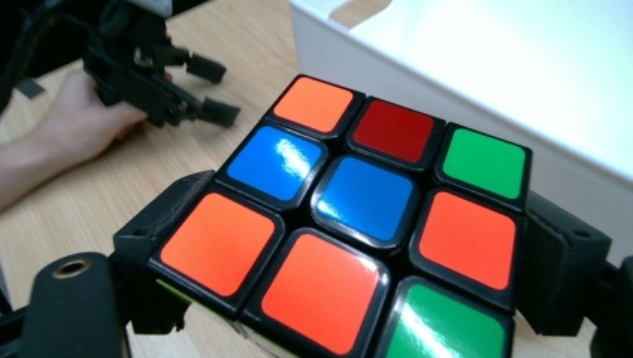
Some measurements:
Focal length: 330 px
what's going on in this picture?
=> a black gripper is holding a colourful puzzle cube over a light wood table, with a white box at the right and someone's hand by another black gripper at the left.
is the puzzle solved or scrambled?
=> it's scrambled, with mixed colours on the face we can see.
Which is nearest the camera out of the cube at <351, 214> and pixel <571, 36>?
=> the cube at <351, 214>
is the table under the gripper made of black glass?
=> no, it looks like light wood
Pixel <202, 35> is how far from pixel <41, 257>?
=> Close to 33 cm.
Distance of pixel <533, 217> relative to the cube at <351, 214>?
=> Estimated: 4 cm.
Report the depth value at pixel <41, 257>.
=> It's 27 cm away.
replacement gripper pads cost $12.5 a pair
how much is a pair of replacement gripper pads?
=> a pair costs $12.5.
